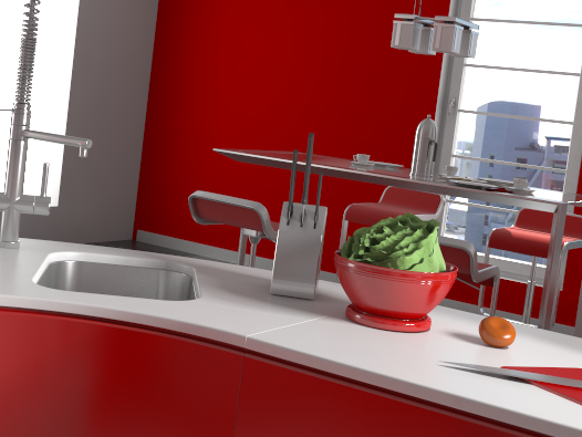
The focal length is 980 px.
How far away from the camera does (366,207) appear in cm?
553

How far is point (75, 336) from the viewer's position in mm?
1678

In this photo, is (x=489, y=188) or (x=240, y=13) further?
(x=240, y=13)

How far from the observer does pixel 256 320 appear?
1715 mm

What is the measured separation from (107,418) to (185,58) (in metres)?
6.25

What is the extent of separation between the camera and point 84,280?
2167 millimetres

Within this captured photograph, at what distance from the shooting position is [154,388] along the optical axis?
167 cm

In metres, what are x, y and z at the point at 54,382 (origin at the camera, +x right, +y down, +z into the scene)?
(-0.41, 0.28, 1.69)

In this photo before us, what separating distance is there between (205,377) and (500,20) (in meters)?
5.35

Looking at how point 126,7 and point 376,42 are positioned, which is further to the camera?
point 126,7

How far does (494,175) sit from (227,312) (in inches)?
200

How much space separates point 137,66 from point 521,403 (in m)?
6.68

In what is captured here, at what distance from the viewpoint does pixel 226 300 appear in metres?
1.85

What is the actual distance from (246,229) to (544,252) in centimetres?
167

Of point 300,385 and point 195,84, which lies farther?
point 195,84

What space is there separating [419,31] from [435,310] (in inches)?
108

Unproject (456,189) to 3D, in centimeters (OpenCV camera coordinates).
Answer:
(69, -12, 414)

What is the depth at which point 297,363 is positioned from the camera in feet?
5.13

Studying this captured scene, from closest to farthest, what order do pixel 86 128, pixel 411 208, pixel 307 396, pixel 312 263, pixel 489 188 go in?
pixel 307 396 < pixel 312 263 < pixel 489 188 < pixel 411 208 < pixel 86 128

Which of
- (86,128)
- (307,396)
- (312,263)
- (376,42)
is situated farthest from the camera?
(86,128)

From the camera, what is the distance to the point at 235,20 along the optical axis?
24.4ft

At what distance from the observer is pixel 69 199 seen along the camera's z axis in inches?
289

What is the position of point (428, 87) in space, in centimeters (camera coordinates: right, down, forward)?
(93, -89, 666)
